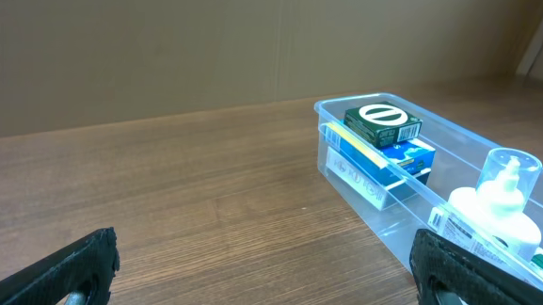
1. Fingertips to the bottle: how far?
A. 20.5 centimetres B. 46.3 centimetres C. 30.8 centimetres
A
2. Along the approach axis only, how far from the fingertips to the container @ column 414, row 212?
A. 39.4 centimetres B. 13.7 centimetres C. 8.1 centimetres D. 23.2 centimetres
B
3. left or right for the container
A. right B. left
A
4. Q: how far are the fingertips from the green box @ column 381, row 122?
A. 29.2 centimetres B. 14.7 centimetres C. 3.7 centimetres D. 7.4 centimetres
A
